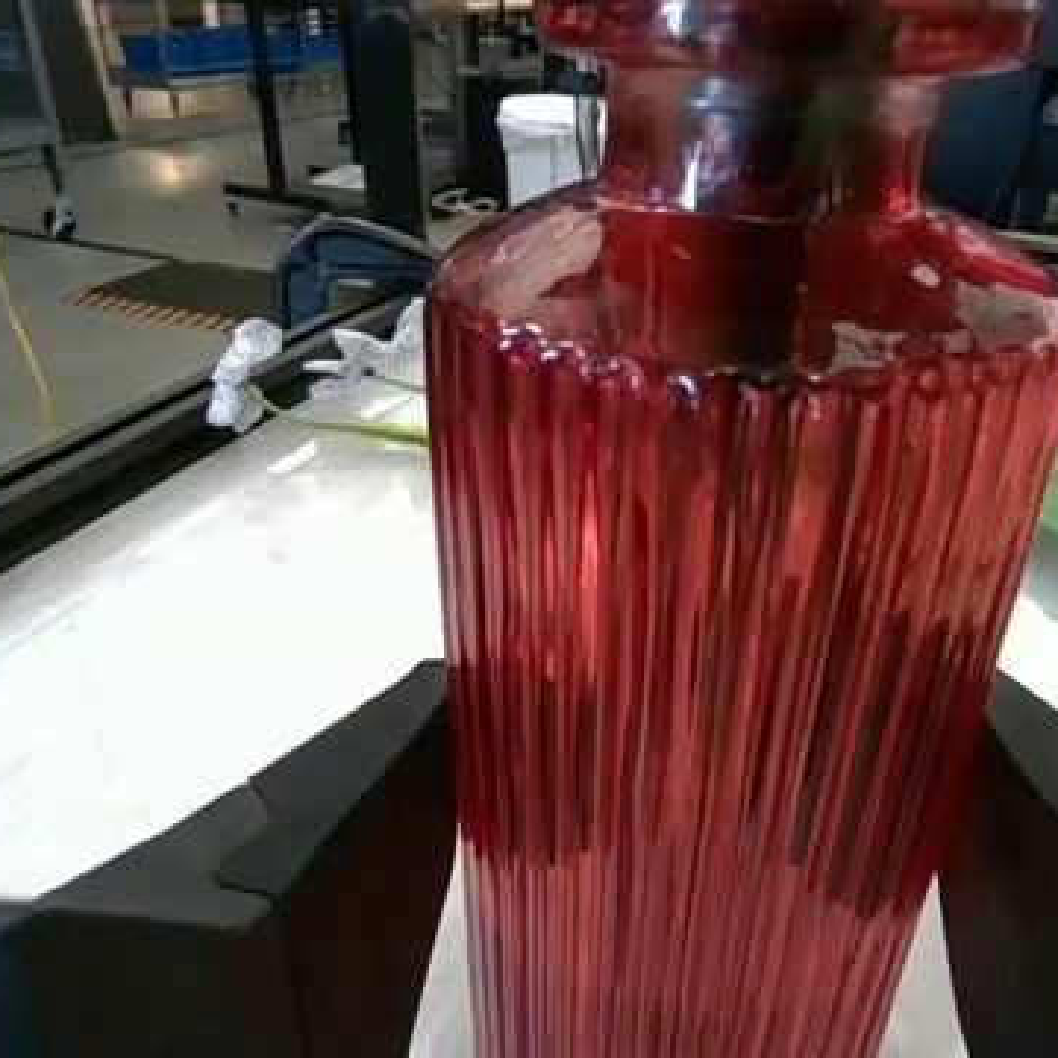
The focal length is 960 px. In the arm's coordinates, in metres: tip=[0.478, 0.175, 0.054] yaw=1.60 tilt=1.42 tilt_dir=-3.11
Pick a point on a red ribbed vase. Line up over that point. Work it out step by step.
Red ribbed vase: pixel (736, 559)
Going straight down, the gripper lands at: (641, 1040)
Error right in the image ≈ -0.001 m
Error up in the image ≈ -0.030 m, ignoring height (the point only appears above the landing spot because of the viewpoint)
Image right, in the arm's axes = (cos(yaw), sin(yaw)) = (cos(1.60), sin(1.60)) = (-0.029, 1.000)
Image up, in the arm's axes = (-sin(yaw), cos(yaw)) = (-1.000, -0.029)
Move = error right × image right + error up × image up = -0.001 × (-0.029, 1.000) + (-0.030) × (-1.000, -0.029) = (0.030, 0.000) m
New position = tip + move = (0.478, 0.175) + (0.030, 0.000) = (0.508, 0.175) m
Distance to move = √(0.030² + 0.000²) = 0.030 m
Lined up before the move (within 0.02 m)? 0.030 ≥ 0.02, so no
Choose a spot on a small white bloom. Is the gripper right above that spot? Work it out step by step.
Small white bloom: pixel (360, 357)
Going straight down, the gripper lands at: (641, 1040)
Error right in the image ≈ -0.086 m
Error up in the image ≈ 0.223 m
Image right, in the arm's axes = (cos(yaw), sin(yaw)) = (cos(1.60), sin(1.60)) = (-0.029, 1.000)
Image up, in the arm's axes = (-sin(yaw), cos(yaw)) = (-1.000, -0.029)
Move = error right × image right + error up × image up = -0.086 × (-0.029, 1.000) + 0.223 × (-1.000, -0.029) = (-0.221, -0.092) m
New position = tip + move = (0.478, 0.175) + (-0.221, -0.092) = (0.257, 0.083) m
Distance to move = √((-0.221)² + (-0.092)²) = 0.239 m
Lined up (within 0.02 m)? 0.239 ≥ 0.02, so no
